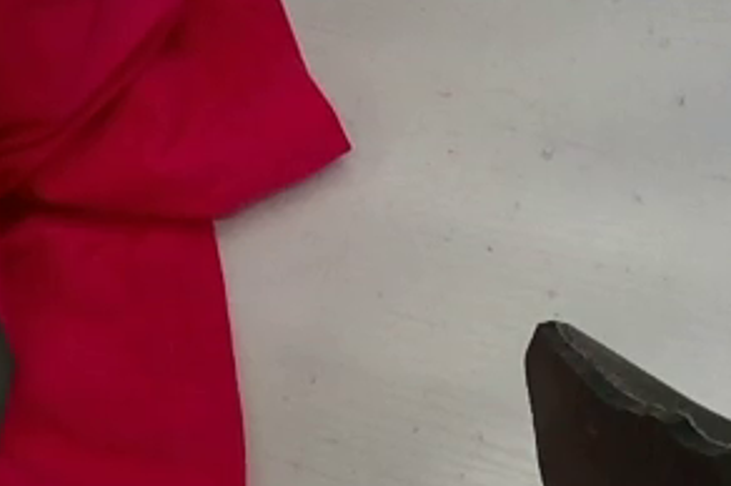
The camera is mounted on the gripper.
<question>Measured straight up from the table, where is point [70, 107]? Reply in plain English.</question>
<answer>Its height is 1.8 in.</answer>
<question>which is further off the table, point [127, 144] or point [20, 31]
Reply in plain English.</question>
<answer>It's point [20, 31].</answer>
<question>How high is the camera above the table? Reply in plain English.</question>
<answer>It's 11.7 in up.</answer>
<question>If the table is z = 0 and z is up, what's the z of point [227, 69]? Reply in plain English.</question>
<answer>Its height is 0.8 in.</answer>
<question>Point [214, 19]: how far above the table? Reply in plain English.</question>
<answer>It's 0.9 in up.</answer>
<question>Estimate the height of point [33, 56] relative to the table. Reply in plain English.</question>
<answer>It's 2.6 in up.</answer>
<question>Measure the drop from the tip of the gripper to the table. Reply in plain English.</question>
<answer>The drop is 6.1 in.</answer>
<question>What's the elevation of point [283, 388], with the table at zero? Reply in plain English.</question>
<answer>It's 0.0 in up.</answer>
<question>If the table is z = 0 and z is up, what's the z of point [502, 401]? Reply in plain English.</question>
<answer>Its height is 0.0 in.</answer>
